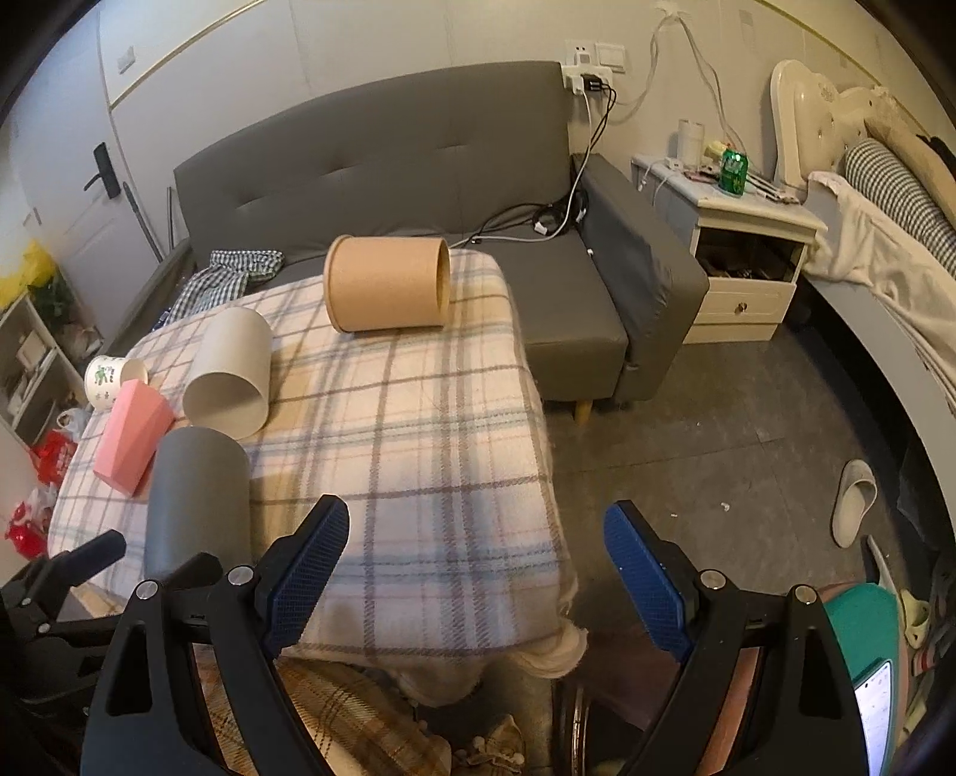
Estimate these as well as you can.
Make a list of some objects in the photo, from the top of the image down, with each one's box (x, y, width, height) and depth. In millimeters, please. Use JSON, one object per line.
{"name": "gray sofa", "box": [111, 62, 596, 343], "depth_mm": 637}
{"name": "white cylinder", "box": [678, 119, 26, 53], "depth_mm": 679}
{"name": "green soda can", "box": [719, 148, 30, 48], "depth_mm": 537}
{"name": "white nightstand", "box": [632, 156, 194, 188], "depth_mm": 915}
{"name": "brown cardboard cylinder", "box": [324, 235, 126, 97], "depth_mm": 259}
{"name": "checkered cloth", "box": [164, 250, 120, 75], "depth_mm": 836}
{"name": "checkered cloth", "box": [50, 251, 534, 454], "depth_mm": 183}
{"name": "white paper cup", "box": [183, 307, 89, 133], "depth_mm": 243}
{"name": "gray cylinder", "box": [145, 426, 107, 154], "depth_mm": 155}

